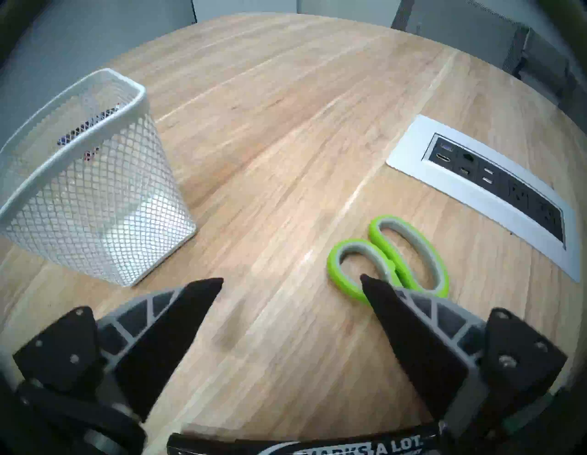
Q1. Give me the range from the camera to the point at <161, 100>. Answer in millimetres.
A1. 305 millimetres

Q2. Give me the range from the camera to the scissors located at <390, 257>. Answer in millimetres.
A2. 150 millimetres

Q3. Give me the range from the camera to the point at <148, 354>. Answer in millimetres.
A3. 61 millimetres

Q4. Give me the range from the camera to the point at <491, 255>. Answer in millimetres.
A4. 157 millimetres

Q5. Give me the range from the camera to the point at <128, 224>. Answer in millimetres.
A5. 115 millimetres

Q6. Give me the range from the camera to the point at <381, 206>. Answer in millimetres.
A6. 186 millimetres

